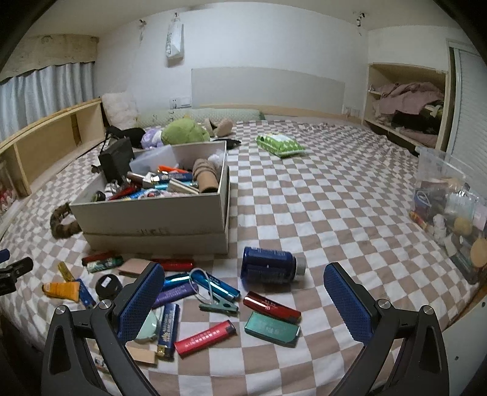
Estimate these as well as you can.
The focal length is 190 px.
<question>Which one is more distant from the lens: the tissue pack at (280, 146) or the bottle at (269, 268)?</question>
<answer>the tissue pack</answer>
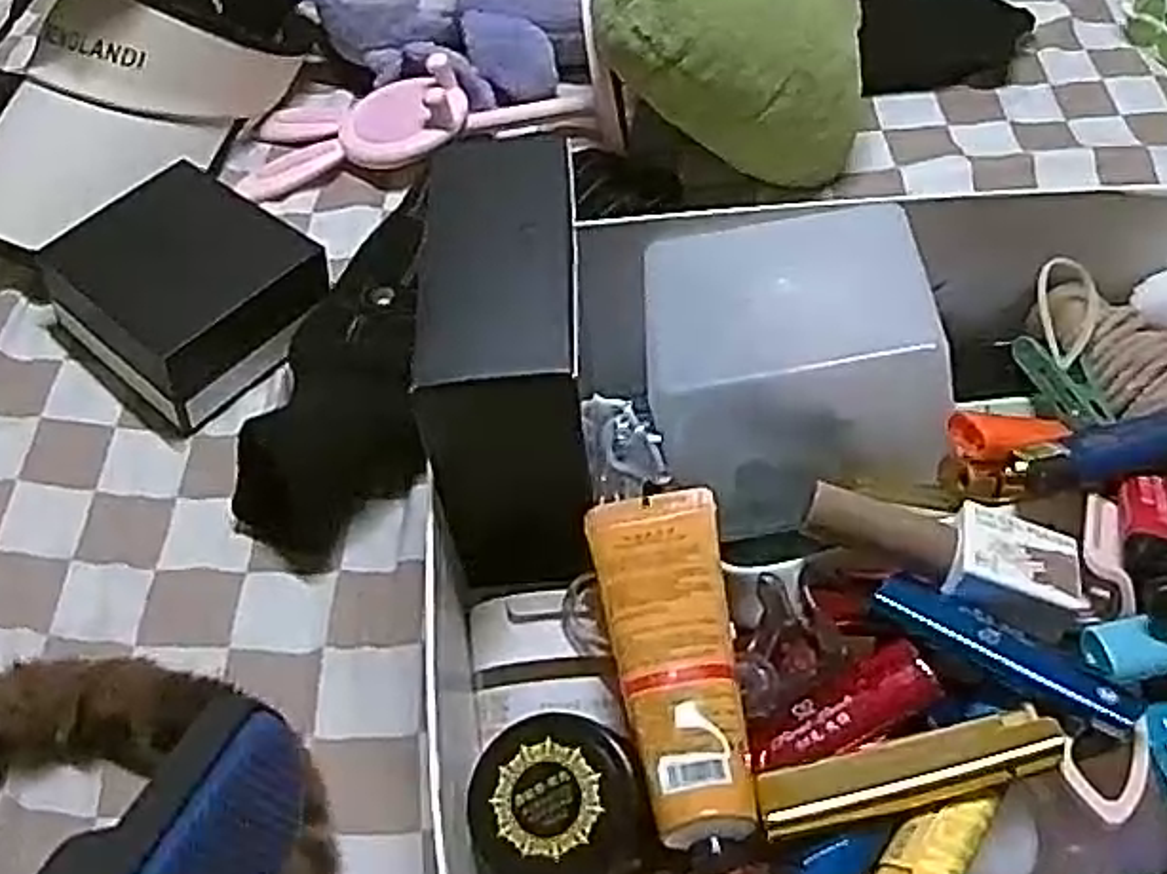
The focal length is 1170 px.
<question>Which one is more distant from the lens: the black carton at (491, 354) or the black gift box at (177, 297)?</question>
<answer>the black gift box</answer>
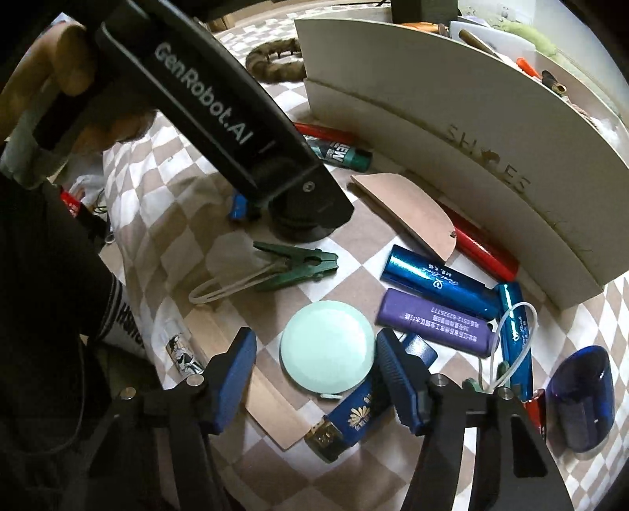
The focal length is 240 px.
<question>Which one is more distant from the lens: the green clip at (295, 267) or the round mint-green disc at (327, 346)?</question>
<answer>the green clip</answer>
